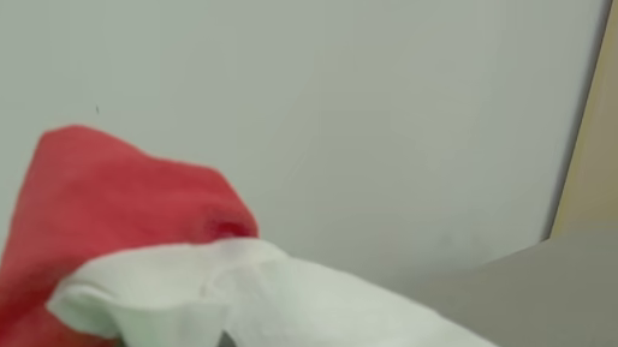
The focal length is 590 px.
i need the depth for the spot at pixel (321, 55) 0.978 meters
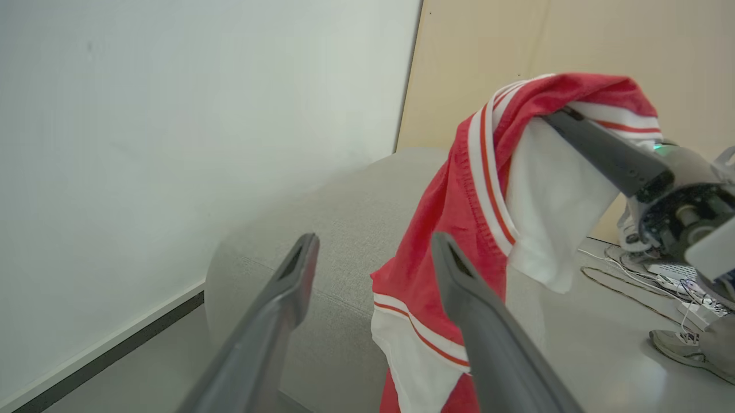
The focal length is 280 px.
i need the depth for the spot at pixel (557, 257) 0.185 meters
